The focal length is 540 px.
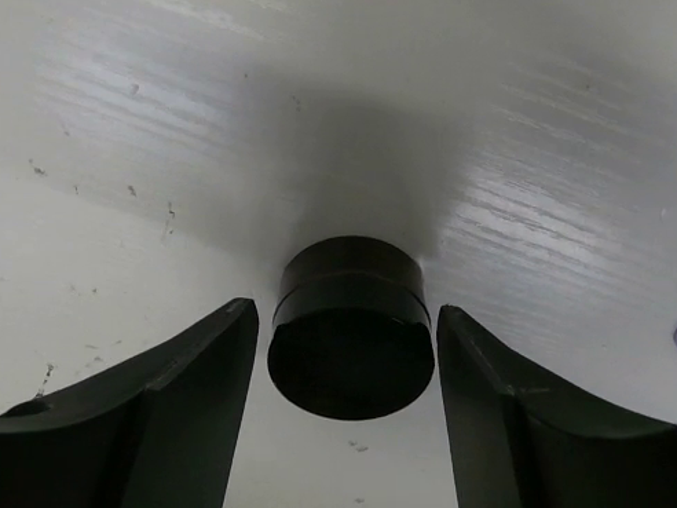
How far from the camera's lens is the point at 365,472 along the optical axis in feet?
0.742

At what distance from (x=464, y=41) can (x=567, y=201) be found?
54mm

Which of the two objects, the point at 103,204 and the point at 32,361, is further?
the point at 32,361

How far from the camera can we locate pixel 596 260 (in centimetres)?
15.8

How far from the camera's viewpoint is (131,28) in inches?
4.96

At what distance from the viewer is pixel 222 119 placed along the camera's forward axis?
0.138 meters

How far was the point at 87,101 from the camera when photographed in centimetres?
13.7

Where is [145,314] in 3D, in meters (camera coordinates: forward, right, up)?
(0.178, -0.063, -0.020)

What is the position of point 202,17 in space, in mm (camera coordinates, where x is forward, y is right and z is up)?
(124, -31, 54)

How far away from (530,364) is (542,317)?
0.081 meters

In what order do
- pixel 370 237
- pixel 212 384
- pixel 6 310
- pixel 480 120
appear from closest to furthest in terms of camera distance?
pixel 212 384
pixel 480 120
pixel 370 237
pixel 6 310

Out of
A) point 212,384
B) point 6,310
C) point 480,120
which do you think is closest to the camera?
point 212,384

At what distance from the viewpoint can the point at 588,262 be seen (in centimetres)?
15.8

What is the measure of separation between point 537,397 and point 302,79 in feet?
0.296

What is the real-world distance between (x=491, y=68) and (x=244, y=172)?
0.069m

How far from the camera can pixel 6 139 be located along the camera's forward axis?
0.144 m

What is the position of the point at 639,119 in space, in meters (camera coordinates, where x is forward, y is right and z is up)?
(0.132, 0.076, 0.034)

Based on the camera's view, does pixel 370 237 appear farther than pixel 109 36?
Yes

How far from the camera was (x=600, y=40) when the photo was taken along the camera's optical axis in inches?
4.80

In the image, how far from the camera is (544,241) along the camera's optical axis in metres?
0.155

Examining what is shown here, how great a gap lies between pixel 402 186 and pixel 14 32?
0.100 m

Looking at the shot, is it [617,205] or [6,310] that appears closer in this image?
[617,205]

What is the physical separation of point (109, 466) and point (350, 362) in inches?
3.18
